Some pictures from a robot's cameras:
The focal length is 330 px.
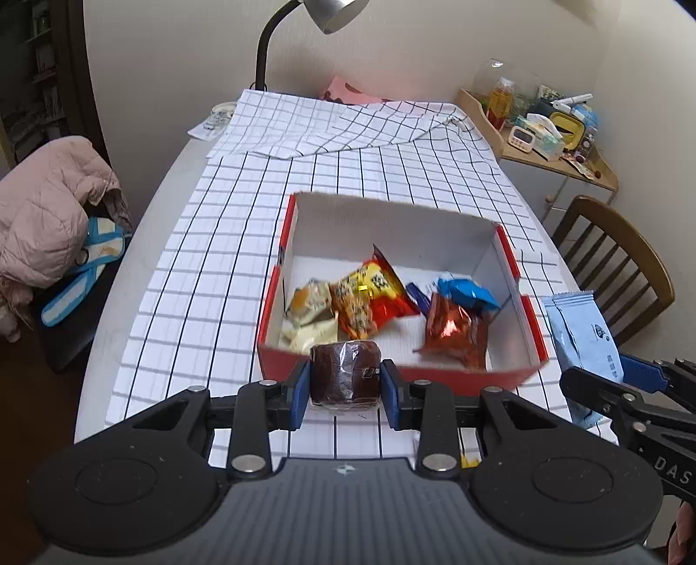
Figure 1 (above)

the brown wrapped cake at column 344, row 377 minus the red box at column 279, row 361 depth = -12.8 cm.
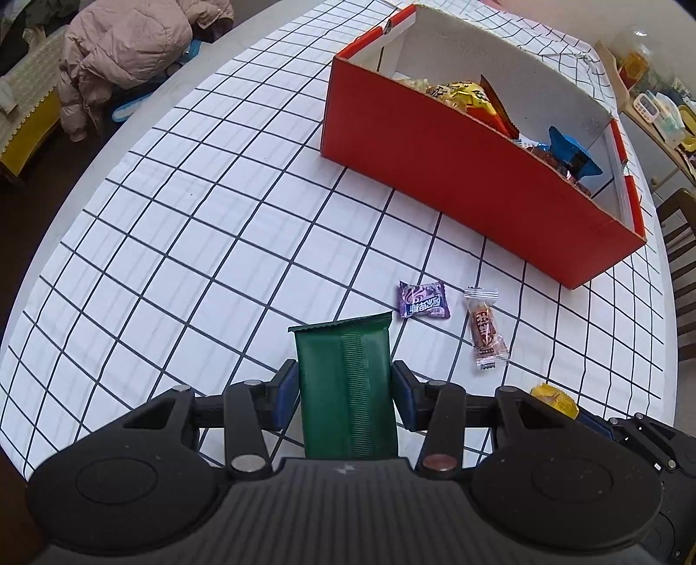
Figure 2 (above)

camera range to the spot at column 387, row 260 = 25.4 cm.
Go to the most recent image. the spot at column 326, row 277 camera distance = 24.2 cm.
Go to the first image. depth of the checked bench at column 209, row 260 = 43.8 cm.
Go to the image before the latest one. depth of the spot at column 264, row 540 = 4.0 cm.
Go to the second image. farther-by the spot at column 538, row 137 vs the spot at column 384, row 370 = 19.1 cm.
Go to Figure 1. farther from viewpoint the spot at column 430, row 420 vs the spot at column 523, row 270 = The spot at column 523, row 270.
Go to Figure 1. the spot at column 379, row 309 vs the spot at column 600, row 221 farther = The spot at column 600, row 221.
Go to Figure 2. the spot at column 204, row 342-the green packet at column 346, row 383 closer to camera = The green packet at column 346, row 383.
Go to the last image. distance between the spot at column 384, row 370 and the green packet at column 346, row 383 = 1.9 cm.
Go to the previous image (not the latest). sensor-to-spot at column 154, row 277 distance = 40.7 cm.
